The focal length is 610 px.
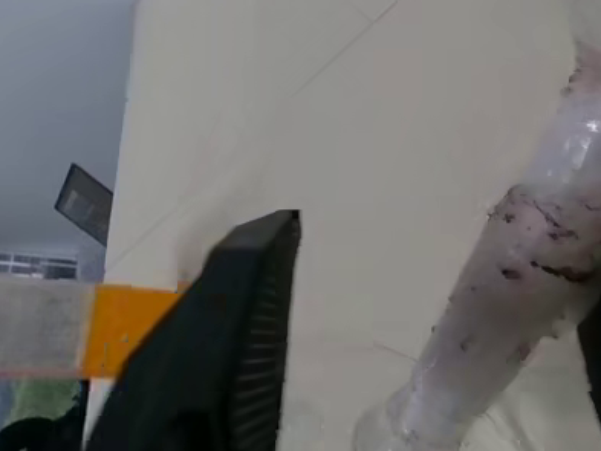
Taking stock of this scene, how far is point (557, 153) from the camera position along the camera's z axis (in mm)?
76

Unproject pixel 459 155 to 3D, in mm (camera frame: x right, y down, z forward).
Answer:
(45, -20, 167)

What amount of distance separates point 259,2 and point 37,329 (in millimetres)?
227

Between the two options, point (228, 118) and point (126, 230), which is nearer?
point (228, 118)

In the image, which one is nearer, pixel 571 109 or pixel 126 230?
pixel 571 109

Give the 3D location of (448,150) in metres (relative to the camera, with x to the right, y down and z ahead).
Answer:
(0.043, -0.022, 0.172)

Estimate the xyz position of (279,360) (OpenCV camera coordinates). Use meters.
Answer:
(-0.003, 0.018, 0.086)

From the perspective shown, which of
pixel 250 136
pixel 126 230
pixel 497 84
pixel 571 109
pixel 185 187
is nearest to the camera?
pixel 571 109

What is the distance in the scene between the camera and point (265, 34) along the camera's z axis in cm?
33.5

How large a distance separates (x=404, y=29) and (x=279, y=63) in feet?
0.390

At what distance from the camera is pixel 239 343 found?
0.068 metres

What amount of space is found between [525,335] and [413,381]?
33 mm

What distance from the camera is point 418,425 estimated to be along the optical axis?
11.2 centimetres

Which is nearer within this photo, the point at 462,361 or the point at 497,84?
the point at 462,361

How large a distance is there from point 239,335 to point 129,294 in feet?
1.087

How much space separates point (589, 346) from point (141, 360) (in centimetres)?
6.3

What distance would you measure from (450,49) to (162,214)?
0.375 m

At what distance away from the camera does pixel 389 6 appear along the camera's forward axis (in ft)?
0.700

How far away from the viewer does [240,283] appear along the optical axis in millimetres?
75

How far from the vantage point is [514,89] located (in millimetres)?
146

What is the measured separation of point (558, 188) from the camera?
0.245ft

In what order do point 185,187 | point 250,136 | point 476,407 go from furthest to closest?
point 185,187 > point 250,136 > point 476,407

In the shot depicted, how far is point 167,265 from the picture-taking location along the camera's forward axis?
18.96 inches
